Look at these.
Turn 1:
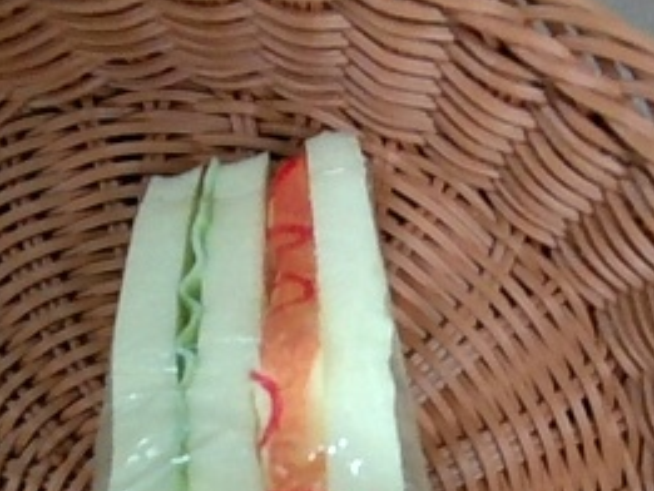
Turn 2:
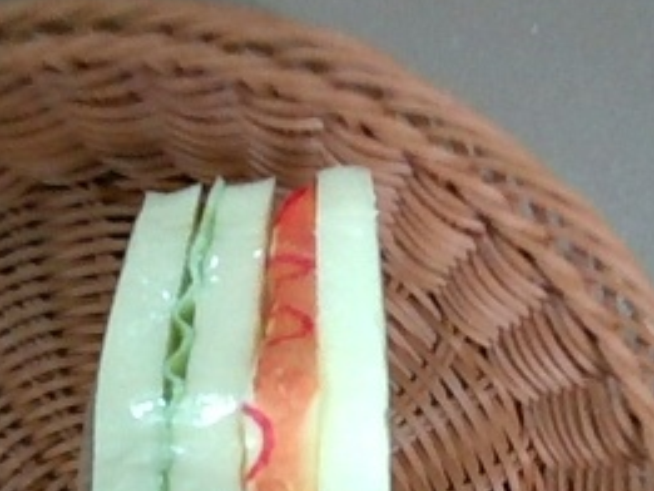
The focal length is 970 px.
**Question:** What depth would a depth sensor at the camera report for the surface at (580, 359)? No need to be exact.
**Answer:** About 215 mm from the camera.

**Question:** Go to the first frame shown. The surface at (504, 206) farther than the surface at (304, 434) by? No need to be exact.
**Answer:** About 64 mm further away.

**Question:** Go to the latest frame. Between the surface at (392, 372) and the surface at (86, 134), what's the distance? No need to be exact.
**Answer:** My estimate is 93 mm.

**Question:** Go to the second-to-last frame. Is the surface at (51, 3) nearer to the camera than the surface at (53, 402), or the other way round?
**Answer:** The surface at (51, 3) is closest.

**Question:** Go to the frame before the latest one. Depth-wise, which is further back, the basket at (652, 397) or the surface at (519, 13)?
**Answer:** I'd go with the basket at (652, 397).

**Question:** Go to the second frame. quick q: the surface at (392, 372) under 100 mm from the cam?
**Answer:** No.

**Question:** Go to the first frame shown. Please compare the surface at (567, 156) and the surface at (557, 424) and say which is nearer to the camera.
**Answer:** The nearer one is the surface at (567, 156).

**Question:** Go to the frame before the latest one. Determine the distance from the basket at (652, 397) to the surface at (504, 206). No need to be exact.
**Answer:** My estimate is 55 mm.

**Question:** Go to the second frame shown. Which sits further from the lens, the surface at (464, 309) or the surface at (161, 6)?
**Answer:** Looks like the surface at (464, 309).

